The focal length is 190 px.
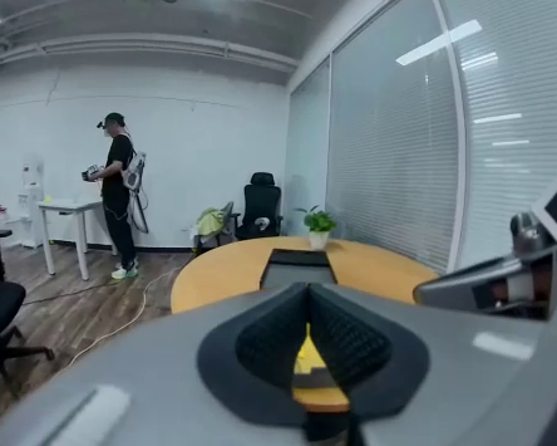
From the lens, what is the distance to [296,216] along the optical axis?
220.8cm

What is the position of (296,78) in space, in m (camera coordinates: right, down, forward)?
(0.206, -1.926, 2.066)

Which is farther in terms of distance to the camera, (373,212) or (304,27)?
(304,27)

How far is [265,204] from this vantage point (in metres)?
2.608

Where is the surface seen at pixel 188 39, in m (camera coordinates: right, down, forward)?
(-1.151, -2.080, 1.508)

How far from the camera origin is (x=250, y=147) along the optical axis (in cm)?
256.5

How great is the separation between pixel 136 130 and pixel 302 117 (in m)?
2.240

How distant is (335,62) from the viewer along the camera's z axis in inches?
49.44

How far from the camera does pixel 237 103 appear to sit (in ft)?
7.760

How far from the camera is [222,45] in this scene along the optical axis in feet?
5.395

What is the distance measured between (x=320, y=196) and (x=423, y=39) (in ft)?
4.590

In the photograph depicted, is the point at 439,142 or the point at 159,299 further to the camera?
the point at 159,299

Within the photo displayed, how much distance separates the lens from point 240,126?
245.4cm

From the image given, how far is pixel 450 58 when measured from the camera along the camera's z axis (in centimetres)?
42.7

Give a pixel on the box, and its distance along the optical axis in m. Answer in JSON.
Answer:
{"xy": [299, 260], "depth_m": 0.626}

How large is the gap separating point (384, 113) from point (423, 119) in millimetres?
283

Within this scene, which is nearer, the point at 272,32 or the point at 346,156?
the point at 346,156

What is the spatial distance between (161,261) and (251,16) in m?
3.413
